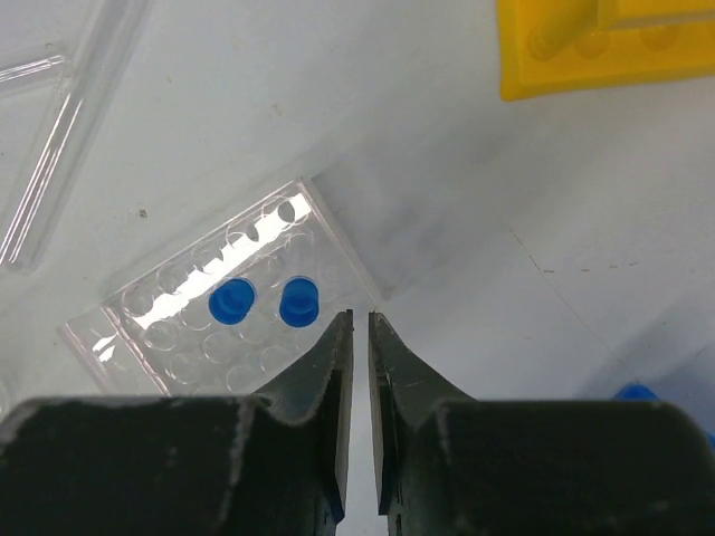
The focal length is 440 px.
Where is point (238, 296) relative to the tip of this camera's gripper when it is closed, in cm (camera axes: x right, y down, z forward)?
(-4.0, -0.8, -0.4)

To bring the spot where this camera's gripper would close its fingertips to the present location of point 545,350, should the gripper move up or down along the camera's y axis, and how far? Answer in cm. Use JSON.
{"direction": "down", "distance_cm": 2.6}

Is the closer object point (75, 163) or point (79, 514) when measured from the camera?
point (79, 514)

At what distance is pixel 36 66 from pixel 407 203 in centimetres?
19.4

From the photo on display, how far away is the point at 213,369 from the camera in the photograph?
235mm

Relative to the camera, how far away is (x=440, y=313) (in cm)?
23.3

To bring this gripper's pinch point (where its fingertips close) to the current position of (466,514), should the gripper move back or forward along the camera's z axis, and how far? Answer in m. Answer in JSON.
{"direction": "back", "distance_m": 0.115}

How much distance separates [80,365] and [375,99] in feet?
0.69

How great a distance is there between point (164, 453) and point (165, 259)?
214 mm

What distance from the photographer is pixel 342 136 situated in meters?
0.22

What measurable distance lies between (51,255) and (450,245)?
207 millimetres

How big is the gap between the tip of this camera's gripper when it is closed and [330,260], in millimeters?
83

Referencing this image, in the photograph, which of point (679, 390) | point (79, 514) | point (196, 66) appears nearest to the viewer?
point (79, 514)

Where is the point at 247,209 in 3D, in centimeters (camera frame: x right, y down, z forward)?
(-5.9, -3.1, 22.3)

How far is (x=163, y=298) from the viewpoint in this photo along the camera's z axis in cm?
22.9

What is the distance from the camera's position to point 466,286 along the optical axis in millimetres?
232

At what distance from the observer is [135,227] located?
0.732 ft

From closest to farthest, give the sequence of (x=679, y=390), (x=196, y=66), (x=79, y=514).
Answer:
(x=79, y=514) → (x=196, y=66) → (x=679, y=390)

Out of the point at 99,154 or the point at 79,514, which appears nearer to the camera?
the point at 79,514

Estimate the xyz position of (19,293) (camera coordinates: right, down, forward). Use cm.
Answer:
(-18.0, 1.2, 22.7)

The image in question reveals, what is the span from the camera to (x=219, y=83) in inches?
8.41

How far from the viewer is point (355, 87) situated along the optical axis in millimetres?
215

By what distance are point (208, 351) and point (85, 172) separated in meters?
0.11

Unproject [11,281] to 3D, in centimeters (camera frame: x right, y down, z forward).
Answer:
(-18.4, 0.6, 22.6)

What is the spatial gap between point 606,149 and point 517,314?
0.317ft

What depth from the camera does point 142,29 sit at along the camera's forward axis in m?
0.21
